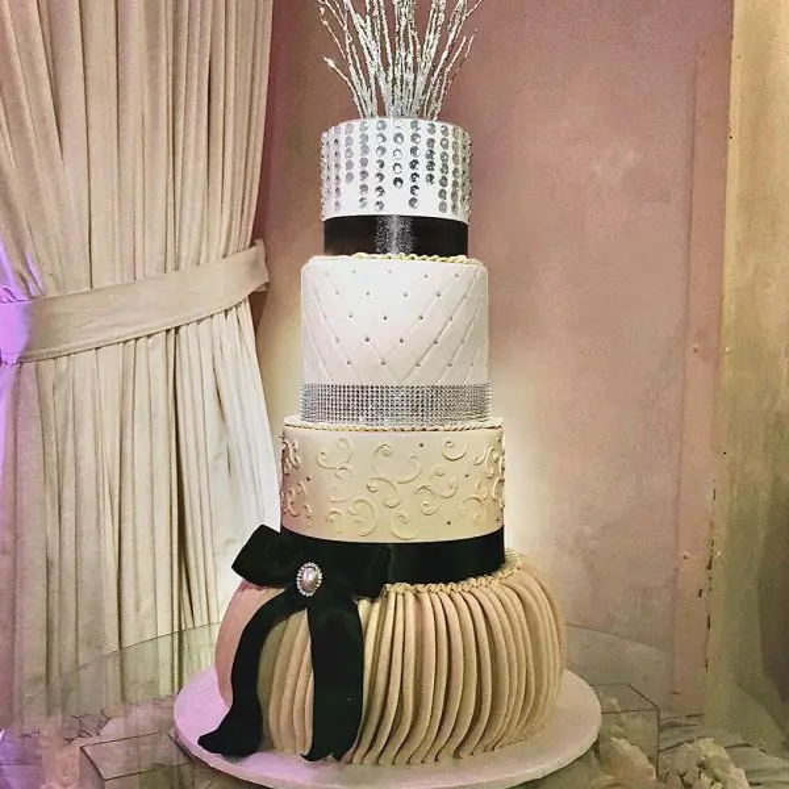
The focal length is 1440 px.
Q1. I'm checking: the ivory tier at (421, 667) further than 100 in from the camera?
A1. No.

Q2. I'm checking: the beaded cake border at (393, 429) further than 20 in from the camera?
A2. Yes.

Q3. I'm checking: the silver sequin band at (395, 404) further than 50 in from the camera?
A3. Yes.

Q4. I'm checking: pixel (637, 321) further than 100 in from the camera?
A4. No.

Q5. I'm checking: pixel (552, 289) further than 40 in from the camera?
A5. Yes.

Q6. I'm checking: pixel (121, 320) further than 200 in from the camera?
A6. No.

